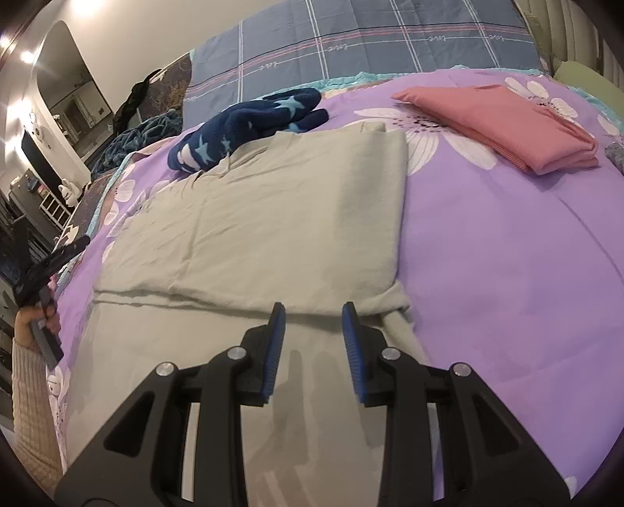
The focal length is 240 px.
Input: Taking the surface at 119,246 as the closer one, how much farther is the surface at 382,58?
Output: Seen from the camera, the surface at 382,58 lies further off than the surface at 119,246 by about 26.2 cm.
Input: Quick one: the purple floral bedspread at 507,254 or the surface at 344,123, which is farther out from the camera?
Output: From the camera's viewpoint, the farther of the surface at 344,123 and the purple floral bedspread at 507,254 is the surface at 344,123.
Input: Depth estimate for the surface at 348,138, please.
Output: The surface at 348,138 has a depth from the camera of 24.6 cm.
Input: how far away is the surface at 435,131 from the camera in this shot
Output: The surface at 435,131 sits 22.0 cm from the camera.
Input: Tell me how far into the scene the surface at 407,320 sits, measured from the camera.
Output: The distance from the camera to the surface at 407,320 comes out to 11.9 cm.
Input: How far off is the surface at 413,195 from whoever took this picture?
Output: The surface at 413,195 has a depth from the camera of 16.9 cm.
Input: What is the Euclidean distance between the surface at 413,195 and the purple floral bedspread at 507,254?
Output: The segment joining the surface at 413,195 and the purple floral bedspread at 507,254 has a length of 8.4 cm.
